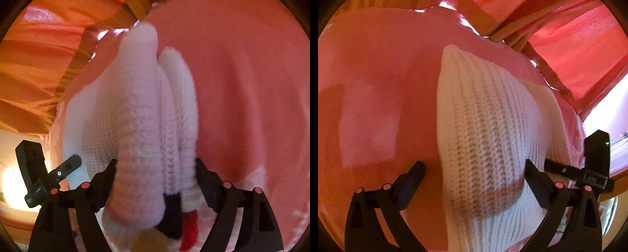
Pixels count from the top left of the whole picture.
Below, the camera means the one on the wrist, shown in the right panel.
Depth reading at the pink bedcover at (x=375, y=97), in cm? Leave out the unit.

9

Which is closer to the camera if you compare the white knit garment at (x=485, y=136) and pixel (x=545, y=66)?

white knit garment at (x=485, y=136)

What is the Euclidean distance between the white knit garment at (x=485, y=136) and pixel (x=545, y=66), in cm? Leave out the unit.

57

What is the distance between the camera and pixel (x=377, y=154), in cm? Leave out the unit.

8

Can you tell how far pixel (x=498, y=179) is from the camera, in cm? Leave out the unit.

9

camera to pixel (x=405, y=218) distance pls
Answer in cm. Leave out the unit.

8

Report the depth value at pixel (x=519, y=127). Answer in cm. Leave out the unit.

11

